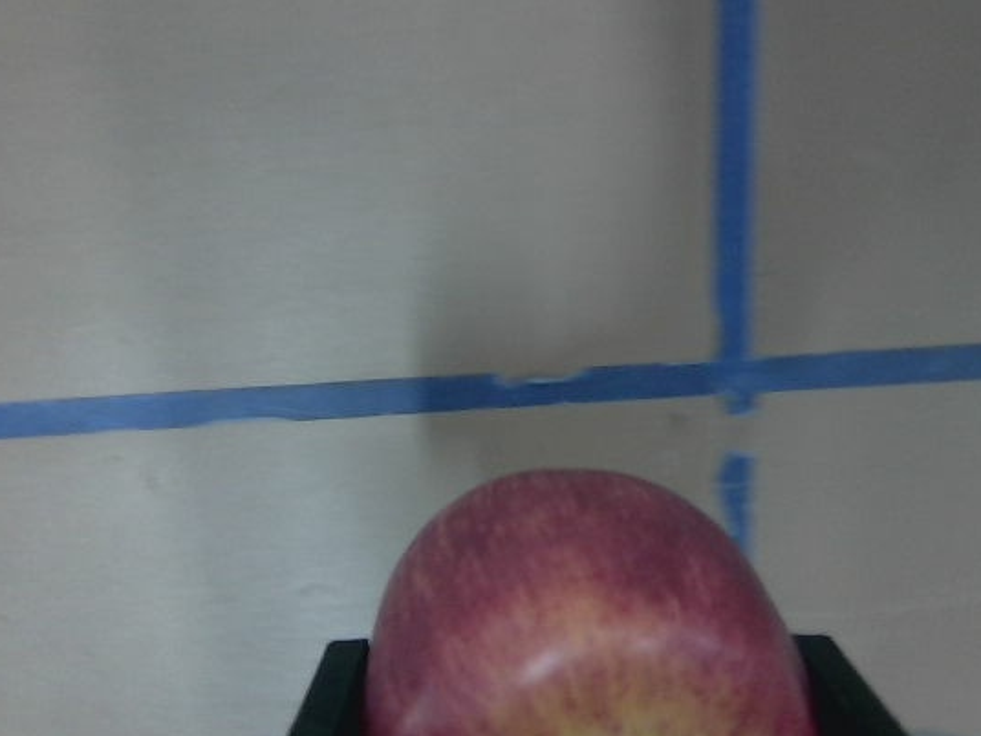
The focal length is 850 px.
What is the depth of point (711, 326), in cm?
25.2
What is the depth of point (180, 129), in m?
0.233
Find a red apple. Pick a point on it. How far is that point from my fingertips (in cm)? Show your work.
Where the fingertips would meet: at (575, 669), depth ≈ 16.0 cm
Red apple: at (581, 645), depth ≈ 12.2 cm
Ahead = object depth − fingertip depth = 12.2 − 16.0 = -3.8 cm
Right of the fingertips ≈ -0.2 cm
Down from the fingertips ≈ -1.8 cm
Total distance = √(ahead² + right² + down²) = √((-3.8)² + (-0.2)² + (-1.8)²) = 4.2 cm
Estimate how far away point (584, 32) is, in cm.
23.3
